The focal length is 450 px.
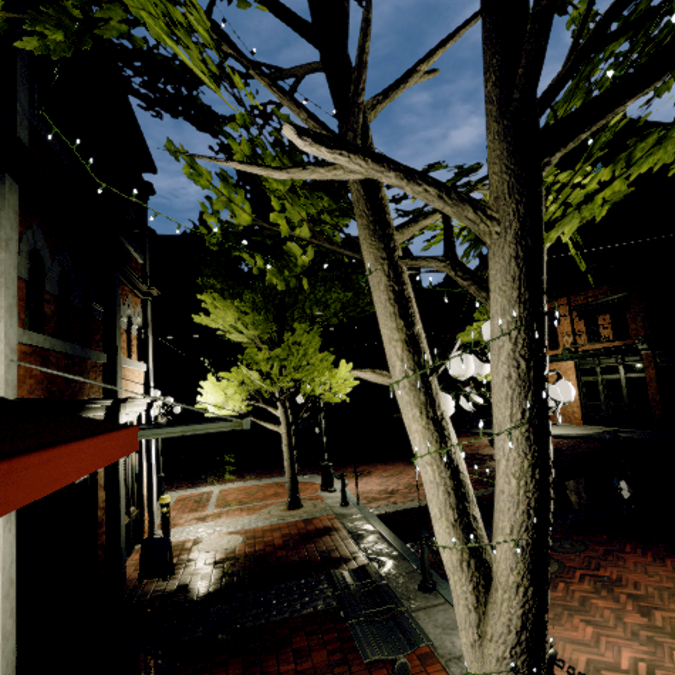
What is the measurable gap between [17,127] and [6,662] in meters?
5.68

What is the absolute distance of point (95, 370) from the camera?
8.71 meters

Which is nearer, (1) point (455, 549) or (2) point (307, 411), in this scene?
(1) point (455, 549)

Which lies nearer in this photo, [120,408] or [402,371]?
[402,371]

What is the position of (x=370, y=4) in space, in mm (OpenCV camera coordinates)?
(220, -2090, 2807)

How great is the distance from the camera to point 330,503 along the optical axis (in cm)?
1300

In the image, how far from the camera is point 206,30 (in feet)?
9.53

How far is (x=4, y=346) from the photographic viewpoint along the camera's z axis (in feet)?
17.2

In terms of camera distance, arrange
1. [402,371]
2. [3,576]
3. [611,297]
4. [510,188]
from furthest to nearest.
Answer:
[611,297] → [3,576] → [402,371] → [510,188]

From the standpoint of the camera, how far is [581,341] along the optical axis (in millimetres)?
22944

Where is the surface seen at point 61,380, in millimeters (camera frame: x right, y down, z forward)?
(-3982, 618, 7144)

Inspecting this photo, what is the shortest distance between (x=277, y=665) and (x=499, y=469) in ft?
15.1

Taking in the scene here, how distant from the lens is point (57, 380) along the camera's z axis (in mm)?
6991

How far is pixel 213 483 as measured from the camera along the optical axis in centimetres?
1901

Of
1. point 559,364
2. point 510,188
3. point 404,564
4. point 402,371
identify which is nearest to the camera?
point 510,188

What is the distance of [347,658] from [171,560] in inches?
186

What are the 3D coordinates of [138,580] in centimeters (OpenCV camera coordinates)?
(-357, 444, 885)

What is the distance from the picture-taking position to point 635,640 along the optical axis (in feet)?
17.2

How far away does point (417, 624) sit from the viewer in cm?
498

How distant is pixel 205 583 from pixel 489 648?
23.1 ft

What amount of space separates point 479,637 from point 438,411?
1.43 meters

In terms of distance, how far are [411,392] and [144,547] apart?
307 inches

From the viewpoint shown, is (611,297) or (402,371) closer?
(402,371)
